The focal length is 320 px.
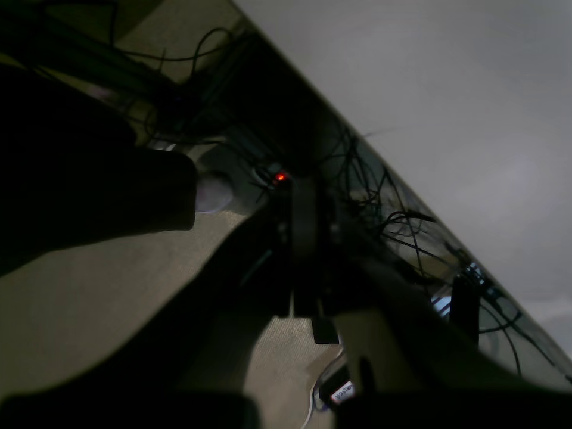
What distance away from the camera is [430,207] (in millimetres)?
145

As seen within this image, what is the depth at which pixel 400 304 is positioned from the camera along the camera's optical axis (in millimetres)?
67

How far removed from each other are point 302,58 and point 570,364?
188 mm

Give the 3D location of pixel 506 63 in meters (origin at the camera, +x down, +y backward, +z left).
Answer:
(-0.064, -0.133, -0.094)

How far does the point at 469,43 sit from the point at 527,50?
0.024 m

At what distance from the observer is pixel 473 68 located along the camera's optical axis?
0.135 meters

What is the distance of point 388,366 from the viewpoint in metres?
0.062

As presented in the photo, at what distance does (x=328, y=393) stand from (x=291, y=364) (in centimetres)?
13.8

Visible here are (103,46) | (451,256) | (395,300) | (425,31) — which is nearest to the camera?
(395,300)

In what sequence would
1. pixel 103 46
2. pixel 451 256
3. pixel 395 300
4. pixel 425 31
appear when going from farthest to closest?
pixel 451 256, pixel 103 46, pixel 425 31, pixel 395 300

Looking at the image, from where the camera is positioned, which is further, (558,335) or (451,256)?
(451,256)

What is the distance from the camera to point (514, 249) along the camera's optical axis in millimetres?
141

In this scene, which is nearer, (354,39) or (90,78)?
(354,39)

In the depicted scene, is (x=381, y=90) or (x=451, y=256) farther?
(x=451, y=256)

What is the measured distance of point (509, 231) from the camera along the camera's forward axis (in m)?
0.140

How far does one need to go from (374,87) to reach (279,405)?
1111 millimetres

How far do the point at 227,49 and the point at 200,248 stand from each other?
0.577m

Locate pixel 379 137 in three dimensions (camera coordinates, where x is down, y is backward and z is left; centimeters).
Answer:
(-3.4, -14.4, -4.2)

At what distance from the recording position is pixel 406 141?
0.468ft

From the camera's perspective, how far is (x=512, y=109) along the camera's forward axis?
5.30 inches

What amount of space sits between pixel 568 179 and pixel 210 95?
2.688ft

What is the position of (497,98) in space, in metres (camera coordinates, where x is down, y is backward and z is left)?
(-0.050, -0.135, -0.091)

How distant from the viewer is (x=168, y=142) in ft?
2.826
